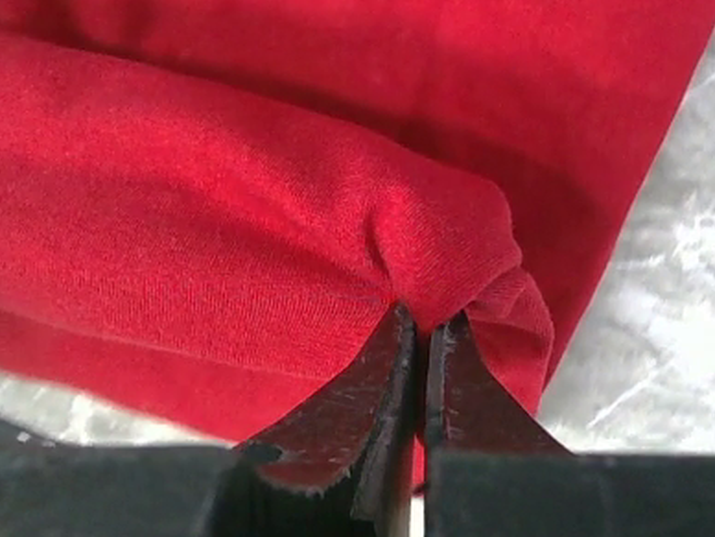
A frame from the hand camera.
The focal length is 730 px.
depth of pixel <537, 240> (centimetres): 20.2
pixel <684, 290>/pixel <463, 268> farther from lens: pixel <684, 290>
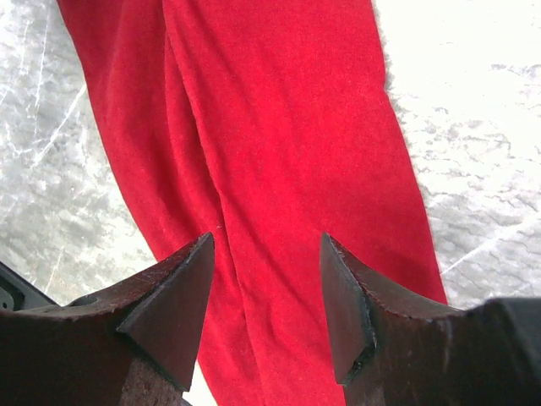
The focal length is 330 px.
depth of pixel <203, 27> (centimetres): 21.8
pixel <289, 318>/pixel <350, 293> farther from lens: pixel <289, 318>
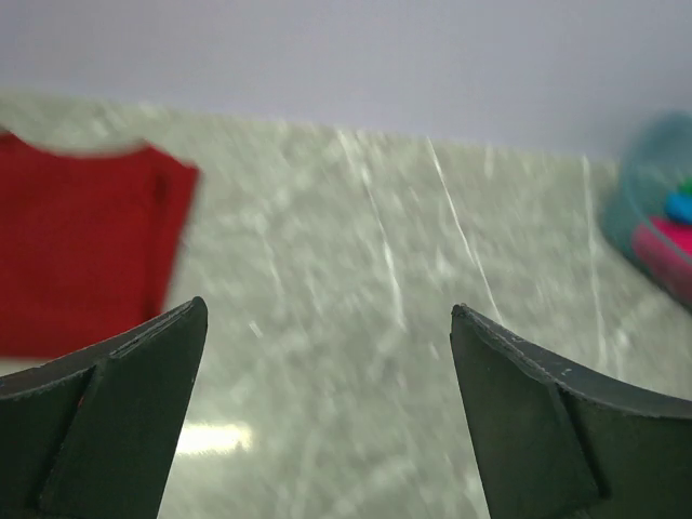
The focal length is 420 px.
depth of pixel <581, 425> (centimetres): 6.7
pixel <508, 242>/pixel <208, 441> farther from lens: pixel <508, 242>
